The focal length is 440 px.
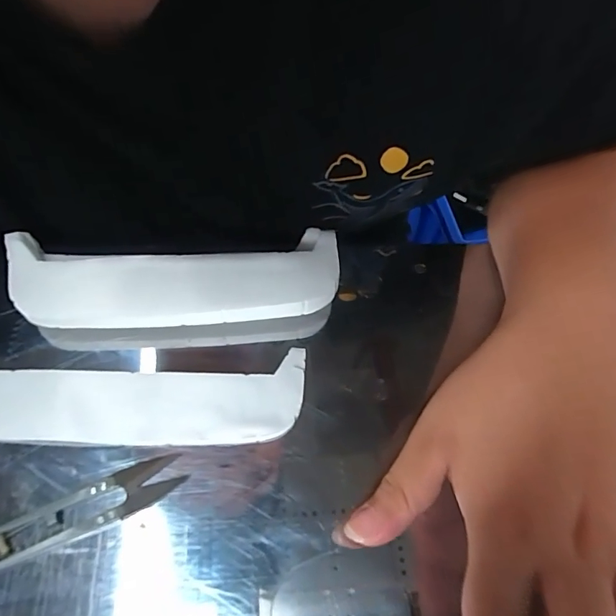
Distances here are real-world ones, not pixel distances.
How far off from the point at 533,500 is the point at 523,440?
0.076 ft

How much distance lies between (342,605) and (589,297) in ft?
0.611

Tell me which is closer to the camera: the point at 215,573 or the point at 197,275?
the point at 215,573

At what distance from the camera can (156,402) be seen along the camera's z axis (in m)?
0.243

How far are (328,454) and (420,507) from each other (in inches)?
2.24

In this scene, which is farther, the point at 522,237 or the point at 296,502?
the point at 522,237

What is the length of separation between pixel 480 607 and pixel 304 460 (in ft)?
0.331

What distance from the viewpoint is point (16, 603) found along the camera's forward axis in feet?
0.644

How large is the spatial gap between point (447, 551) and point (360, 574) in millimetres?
61

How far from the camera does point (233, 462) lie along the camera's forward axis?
23.6cm

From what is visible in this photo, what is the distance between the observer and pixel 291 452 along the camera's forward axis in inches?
9.52

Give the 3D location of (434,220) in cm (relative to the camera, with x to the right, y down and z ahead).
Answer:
(19.1, -13.3, 67.6)

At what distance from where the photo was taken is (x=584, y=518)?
181mm

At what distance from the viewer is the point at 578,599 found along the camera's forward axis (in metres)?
0.176

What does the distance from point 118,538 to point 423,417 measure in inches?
6.37

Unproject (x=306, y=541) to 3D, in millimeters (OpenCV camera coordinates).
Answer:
(-1, 117, 221)

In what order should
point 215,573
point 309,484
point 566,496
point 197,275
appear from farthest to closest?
point 197,275
point 309,484
point 215,573
point 566,496

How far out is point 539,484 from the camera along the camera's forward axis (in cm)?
18.1

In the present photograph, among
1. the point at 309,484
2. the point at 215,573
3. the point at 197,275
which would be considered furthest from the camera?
the point at 197,275

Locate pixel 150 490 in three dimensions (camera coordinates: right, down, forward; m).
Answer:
(-0.082, 0.095, 0.225)

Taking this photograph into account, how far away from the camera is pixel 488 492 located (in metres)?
0.186

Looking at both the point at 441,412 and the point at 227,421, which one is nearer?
the point at 441,412

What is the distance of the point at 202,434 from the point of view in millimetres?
238
